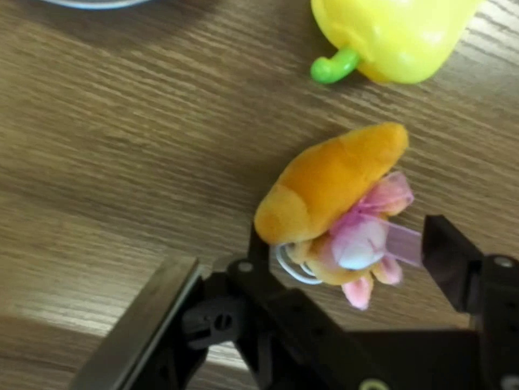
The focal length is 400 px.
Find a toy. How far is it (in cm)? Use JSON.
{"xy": [331, 201], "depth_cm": 14.8}
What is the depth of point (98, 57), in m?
0.155
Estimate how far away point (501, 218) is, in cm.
19.4
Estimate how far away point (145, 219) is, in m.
0.176
